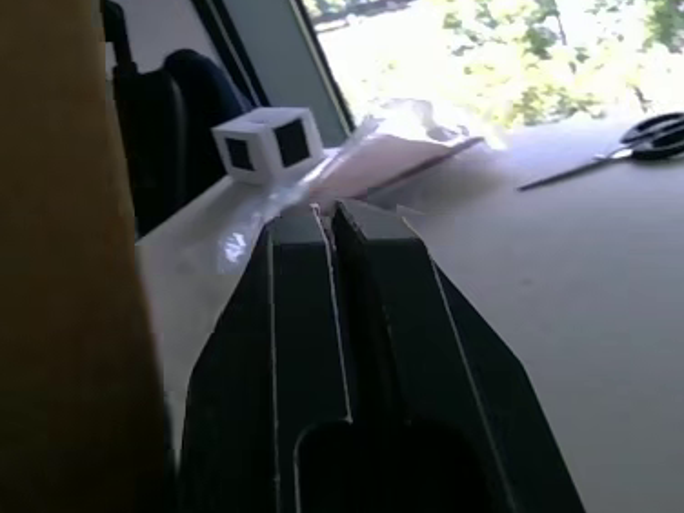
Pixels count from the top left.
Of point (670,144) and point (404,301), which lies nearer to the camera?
Point (404,301) sits closer.
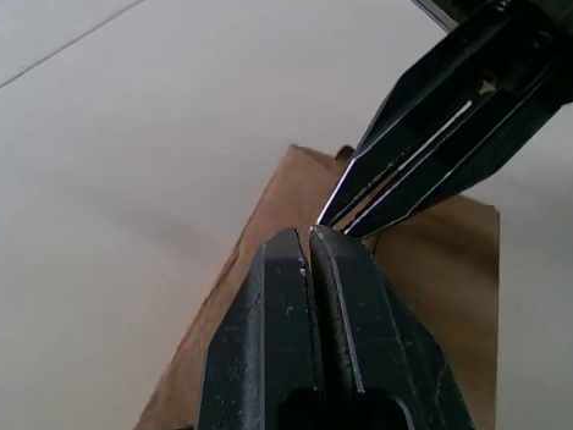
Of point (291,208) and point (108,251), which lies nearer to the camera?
Point (291,208) sits closer.
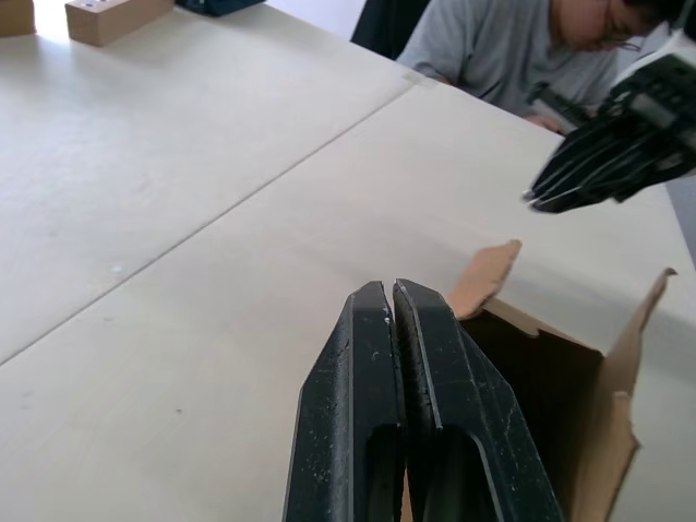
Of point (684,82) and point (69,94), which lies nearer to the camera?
Point (684,82) sits closer.
